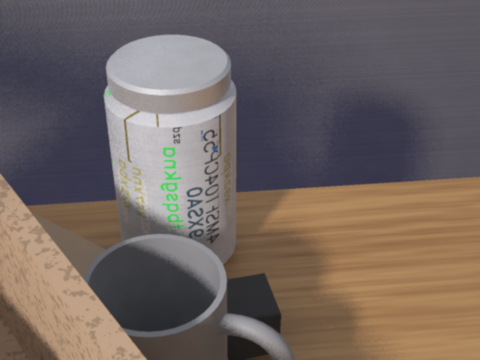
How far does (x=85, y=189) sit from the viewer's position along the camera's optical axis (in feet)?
3.174

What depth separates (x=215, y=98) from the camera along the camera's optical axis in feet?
1.301

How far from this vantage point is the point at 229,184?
43.9 centimetres

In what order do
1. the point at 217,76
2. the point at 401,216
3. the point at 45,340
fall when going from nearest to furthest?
the point at 45,340 < the point at 217,76 < the point at 401,216

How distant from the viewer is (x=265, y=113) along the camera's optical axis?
0.928 m

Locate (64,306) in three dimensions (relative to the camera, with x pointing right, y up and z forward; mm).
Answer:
(-70, -50, 291)

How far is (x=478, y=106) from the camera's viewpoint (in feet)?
3.143

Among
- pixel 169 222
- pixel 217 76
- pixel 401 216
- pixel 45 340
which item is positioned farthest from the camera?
pixel 401 216

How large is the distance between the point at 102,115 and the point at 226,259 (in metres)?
0.481

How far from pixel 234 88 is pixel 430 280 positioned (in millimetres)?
177

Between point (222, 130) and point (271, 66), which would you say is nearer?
point (222, 130)

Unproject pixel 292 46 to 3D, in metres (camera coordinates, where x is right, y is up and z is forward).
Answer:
(0.063, 0.159, 0.876)

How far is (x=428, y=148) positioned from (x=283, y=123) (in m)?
0.208

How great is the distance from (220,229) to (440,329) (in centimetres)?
14.4

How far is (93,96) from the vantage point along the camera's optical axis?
0.886m

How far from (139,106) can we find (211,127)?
4.1 centimetres

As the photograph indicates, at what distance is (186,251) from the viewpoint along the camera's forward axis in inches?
14.47

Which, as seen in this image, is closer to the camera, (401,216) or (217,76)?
(217,76)

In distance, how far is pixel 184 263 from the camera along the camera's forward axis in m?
0.373

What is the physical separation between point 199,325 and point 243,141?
0.638 metres

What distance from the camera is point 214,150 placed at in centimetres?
41.0

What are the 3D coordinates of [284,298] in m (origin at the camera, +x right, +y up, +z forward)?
(0.028, -0.074, 0.454)

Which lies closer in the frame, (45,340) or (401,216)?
(45,340)
